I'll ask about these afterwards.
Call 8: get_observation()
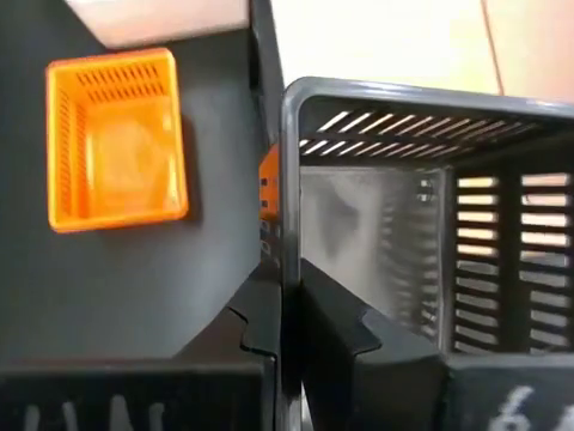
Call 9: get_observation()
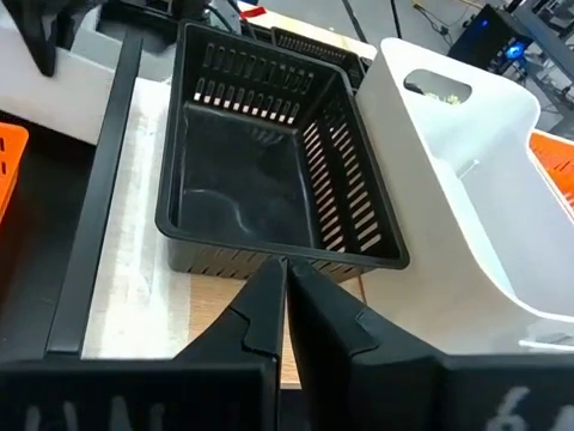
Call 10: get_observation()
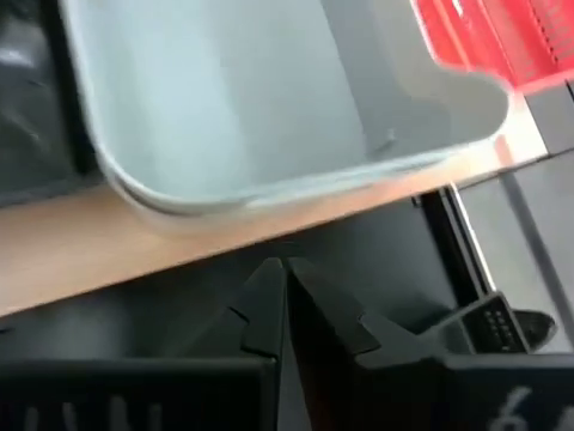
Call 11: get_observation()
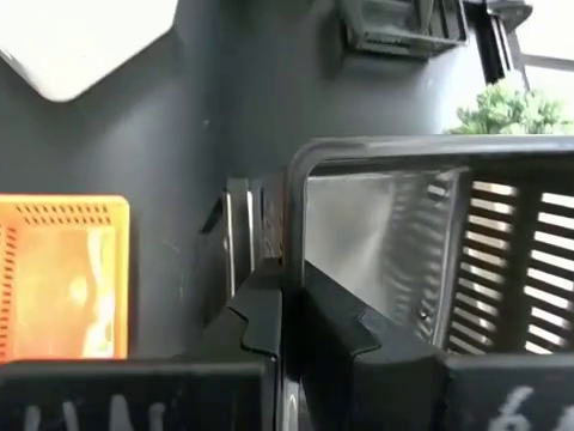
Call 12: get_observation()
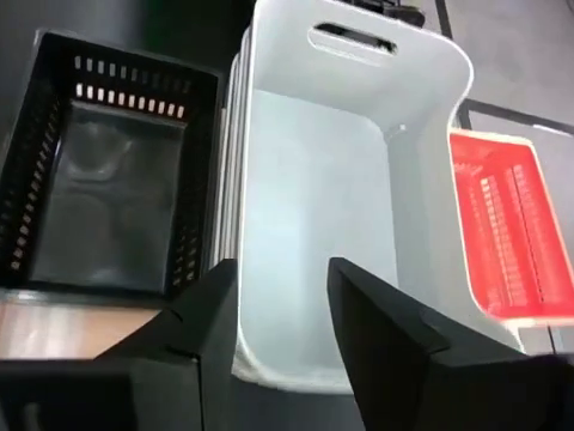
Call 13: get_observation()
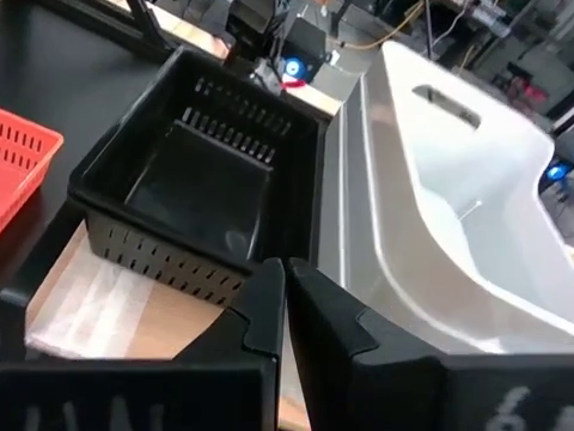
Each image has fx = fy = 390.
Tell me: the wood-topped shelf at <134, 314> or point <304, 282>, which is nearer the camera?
Point <304, 282>
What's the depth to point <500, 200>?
305 mm
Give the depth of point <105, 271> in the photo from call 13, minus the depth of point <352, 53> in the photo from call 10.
-54 mm
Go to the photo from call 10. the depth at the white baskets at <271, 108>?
228 mm
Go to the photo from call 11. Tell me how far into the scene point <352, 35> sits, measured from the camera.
505 mm
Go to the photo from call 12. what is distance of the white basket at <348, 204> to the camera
292 mm
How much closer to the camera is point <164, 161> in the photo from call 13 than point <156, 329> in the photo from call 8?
83 mm
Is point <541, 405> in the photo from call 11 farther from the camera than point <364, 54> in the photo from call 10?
No
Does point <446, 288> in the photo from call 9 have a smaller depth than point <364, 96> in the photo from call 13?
Yes
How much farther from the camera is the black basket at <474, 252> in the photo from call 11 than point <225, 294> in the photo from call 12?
78 mm
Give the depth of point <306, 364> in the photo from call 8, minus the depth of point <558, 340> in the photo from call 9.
-82 mm
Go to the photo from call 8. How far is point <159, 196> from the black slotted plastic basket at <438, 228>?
267 mm
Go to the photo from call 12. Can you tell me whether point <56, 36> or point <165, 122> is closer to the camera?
Point <56, 36>
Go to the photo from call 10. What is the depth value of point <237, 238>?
205 mm
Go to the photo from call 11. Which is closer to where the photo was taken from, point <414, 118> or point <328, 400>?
Point <328, 400>
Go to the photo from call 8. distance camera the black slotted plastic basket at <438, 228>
179 mm
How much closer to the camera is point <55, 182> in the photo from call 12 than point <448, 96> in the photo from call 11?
306 mm
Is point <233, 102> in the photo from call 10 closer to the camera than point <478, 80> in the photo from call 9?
Yes
